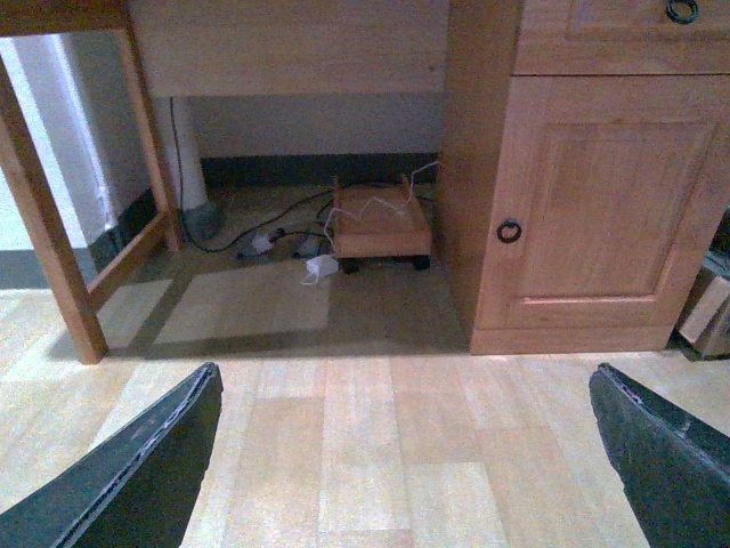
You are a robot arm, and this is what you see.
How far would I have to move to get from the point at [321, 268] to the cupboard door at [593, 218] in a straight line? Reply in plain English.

The real-world distance between the point at [321, 268] and the cupboard door at [593, 218] is approximately 663 millimeters.

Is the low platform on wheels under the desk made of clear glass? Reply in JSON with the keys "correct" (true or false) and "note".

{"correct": false, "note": "The low platform under the desk looks like brown wood, not clear glass."}

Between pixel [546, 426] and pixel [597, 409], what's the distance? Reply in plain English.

The distance of pixel [546, 426] from pixel [597, 409] is about 760 millimeters.

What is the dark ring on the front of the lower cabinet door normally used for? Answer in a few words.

Pulling the door open

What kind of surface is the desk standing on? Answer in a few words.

A light wood-plank floor

